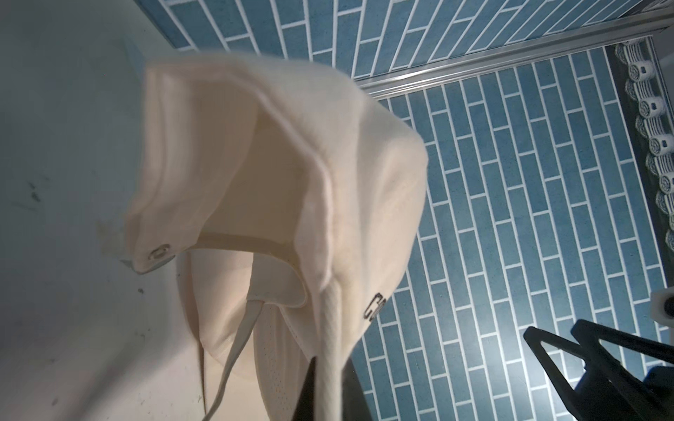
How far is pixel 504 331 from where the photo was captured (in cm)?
51.4

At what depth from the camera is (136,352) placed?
0.482 ft

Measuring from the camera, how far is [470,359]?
514 millimetres

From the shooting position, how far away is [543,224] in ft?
1.694

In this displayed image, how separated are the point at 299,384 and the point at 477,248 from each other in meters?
0.533

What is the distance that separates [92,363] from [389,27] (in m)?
0.499

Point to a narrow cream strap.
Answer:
[233, 350]

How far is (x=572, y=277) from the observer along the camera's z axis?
513mm

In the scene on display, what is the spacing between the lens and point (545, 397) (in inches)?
20.19

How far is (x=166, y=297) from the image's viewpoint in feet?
0.594

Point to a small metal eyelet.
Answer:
(159, 252)

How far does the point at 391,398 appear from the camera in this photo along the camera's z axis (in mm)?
513

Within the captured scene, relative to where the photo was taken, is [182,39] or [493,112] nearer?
[182,39]

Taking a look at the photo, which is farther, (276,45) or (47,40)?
(276,45)

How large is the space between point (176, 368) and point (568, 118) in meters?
0.798

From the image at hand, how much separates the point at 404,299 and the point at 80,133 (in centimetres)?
52.8

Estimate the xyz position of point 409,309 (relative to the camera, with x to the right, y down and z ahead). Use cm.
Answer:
(17.4, 17.2, 51.5)

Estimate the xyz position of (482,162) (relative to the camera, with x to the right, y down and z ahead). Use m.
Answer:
(0.340, -0.131, 0.522)

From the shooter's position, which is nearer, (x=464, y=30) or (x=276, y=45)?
(x=276, y=45)
